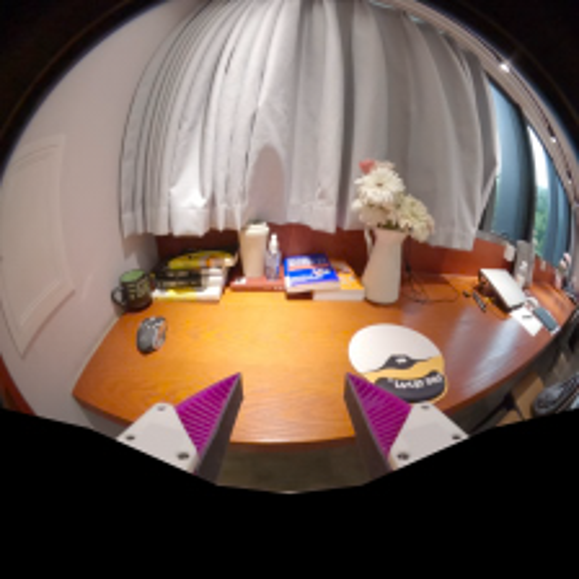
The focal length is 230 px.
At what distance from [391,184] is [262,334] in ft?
1.595

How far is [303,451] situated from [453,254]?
3.094 ft

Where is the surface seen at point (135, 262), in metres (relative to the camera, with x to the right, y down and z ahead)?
(-0.492, -0.084, 0.596)

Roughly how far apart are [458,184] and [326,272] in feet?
2.123

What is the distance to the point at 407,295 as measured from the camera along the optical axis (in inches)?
25.58

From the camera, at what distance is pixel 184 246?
2.451 feet

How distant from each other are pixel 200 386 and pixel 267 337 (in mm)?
181

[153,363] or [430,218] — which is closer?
[153,363]

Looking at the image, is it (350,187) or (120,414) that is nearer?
(120,414)

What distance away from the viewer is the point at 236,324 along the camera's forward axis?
1.685ft

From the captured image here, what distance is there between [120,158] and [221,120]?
319mm

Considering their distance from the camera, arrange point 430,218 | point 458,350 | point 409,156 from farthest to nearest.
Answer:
point 409,156 > point 430,218 > point 458,350

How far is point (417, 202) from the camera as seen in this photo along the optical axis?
0.528m

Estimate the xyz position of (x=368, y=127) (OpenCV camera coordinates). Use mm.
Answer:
(232, -476, 512)

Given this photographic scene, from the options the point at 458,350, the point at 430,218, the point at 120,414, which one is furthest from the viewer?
the point at 430,218

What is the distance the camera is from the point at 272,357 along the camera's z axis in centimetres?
42.1

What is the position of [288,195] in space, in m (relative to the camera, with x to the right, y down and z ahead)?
(-0.005, -0.287, 0.654)

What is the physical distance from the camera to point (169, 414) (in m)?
0.087

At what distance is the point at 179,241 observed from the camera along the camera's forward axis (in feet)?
2.416

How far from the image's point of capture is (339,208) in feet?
2.173

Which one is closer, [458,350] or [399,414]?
[399,414]

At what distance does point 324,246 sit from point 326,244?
0.042 feet

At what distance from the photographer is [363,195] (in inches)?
20.48
